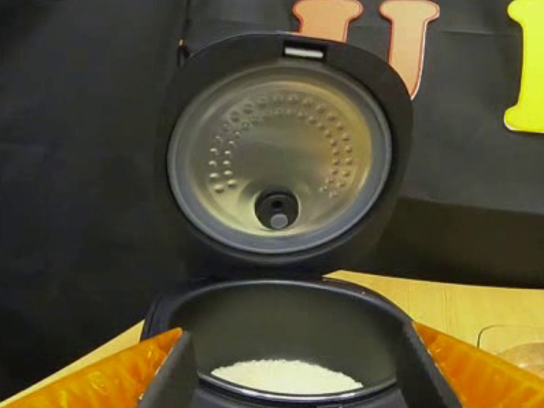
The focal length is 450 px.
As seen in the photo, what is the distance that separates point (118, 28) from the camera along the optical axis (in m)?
0.834

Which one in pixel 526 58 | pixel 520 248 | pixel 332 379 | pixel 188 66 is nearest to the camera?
pixel 188 66

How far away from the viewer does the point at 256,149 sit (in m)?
0.358

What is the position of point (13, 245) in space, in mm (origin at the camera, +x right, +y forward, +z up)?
(-539, 792, -115)

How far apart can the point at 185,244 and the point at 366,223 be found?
0.541 feet

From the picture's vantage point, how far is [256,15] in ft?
2.844

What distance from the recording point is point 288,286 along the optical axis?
38.6cm

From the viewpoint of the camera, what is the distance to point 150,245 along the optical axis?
1.007 meters

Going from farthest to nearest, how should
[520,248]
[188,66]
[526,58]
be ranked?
[520,248]
[526,58]
[188,66]

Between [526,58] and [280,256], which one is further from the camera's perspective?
[526,58]

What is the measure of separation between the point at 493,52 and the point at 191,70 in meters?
0.637

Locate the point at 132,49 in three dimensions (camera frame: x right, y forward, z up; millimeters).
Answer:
(-317, 872, 377)

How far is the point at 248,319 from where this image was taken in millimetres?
385

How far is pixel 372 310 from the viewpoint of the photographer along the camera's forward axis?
357 mm

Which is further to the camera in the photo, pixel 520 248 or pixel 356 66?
pixel 520 248

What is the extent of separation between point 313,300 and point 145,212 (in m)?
0.685

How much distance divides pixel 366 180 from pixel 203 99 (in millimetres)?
166

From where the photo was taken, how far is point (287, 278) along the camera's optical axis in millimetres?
391

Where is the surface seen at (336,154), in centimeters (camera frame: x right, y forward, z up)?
(5.6, 36.9, 4.9)

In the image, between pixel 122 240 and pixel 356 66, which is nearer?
pixel 356 66

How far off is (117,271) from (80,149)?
1.078 feet

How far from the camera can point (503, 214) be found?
2.383 ft

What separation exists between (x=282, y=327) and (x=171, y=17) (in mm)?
847
